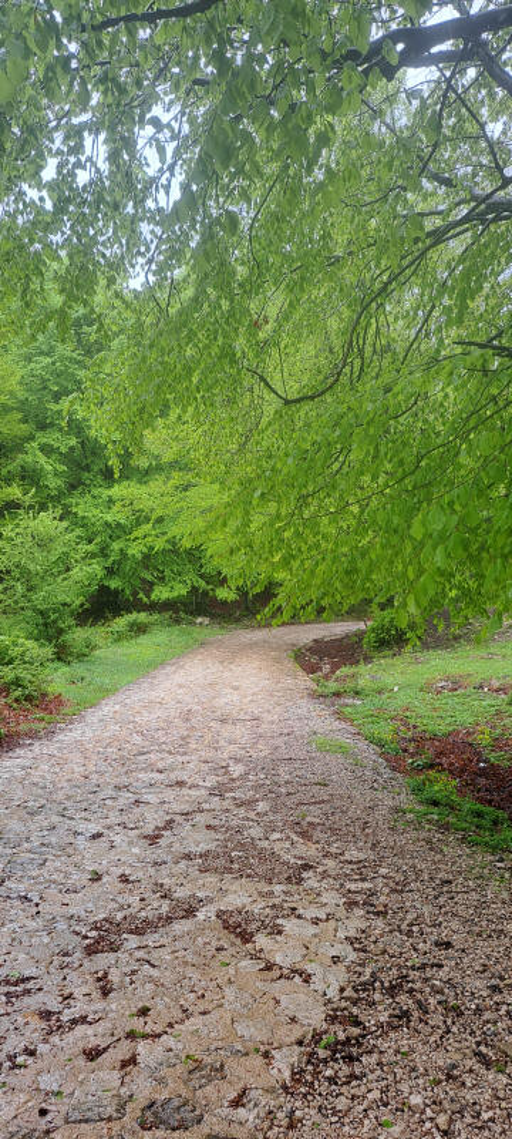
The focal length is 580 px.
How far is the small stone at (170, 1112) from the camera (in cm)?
220.9
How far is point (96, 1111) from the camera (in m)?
2.227
